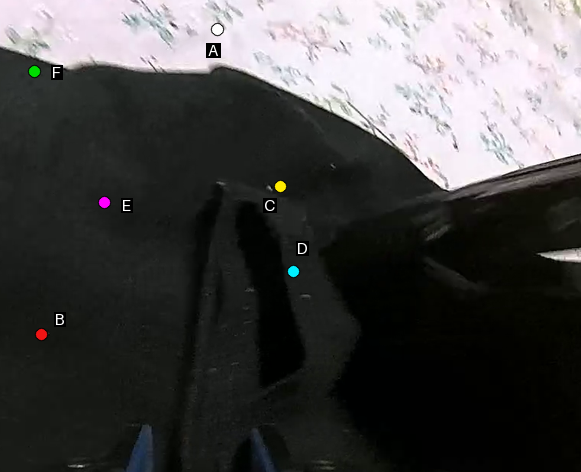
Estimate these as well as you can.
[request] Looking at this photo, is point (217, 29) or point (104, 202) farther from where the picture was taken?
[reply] point (217, 29)
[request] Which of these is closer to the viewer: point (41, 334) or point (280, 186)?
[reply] point (41, 334)
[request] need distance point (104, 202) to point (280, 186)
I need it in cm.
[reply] 6.7
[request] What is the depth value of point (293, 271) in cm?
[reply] 18.4
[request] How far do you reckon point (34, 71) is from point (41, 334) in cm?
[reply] 11.4
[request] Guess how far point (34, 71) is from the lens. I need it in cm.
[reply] 20.3
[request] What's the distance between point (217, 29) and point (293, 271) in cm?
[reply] 17.5
